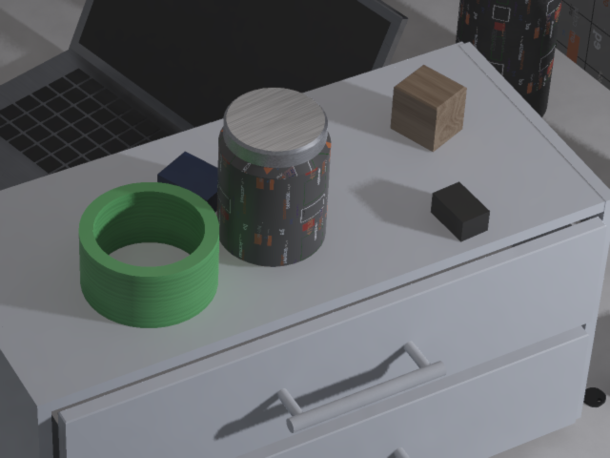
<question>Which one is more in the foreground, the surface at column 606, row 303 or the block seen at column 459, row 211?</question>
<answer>the block seen at column 459, row 211</answer>
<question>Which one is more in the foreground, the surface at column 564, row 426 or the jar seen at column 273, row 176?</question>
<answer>the jar seen at column 273, row 176</answer>
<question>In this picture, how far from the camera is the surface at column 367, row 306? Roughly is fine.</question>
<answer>1.7 meters</answer>
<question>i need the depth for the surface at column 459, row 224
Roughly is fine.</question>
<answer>1.8 meters</answer>
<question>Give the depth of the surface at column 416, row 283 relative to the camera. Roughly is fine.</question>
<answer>1.8 meters</answer>
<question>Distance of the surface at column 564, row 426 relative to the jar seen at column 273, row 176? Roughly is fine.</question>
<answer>0.4 meters</answer>
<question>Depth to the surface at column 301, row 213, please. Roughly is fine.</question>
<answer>1.7 meters</answer>
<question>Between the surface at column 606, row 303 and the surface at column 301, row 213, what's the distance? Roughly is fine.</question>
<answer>0.4 meters</answer>
